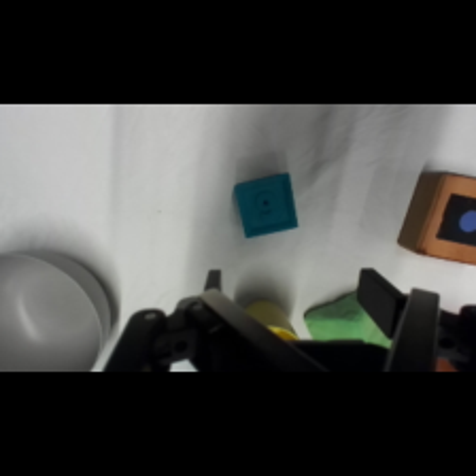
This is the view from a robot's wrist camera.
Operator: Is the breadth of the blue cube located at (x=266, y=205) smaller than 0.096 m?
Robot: Yes
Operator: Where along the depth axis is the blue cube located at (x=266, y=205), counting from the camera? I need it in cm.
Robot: 26.0 cm
